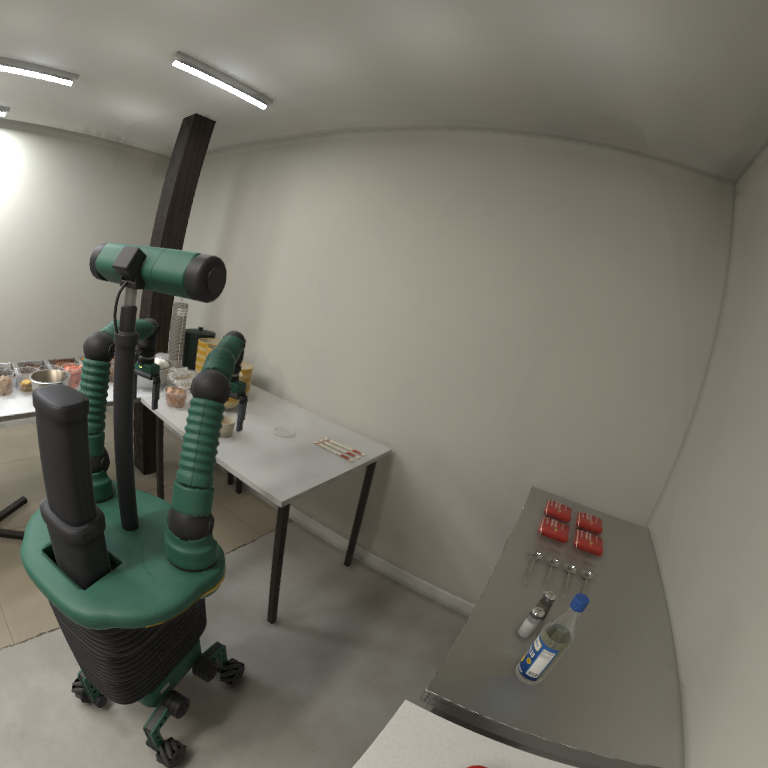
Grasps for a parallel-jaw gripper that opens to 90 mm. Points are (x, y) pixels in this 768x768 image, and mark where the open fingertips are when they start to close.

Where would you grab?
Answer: [[562, 598], [582, 624]]

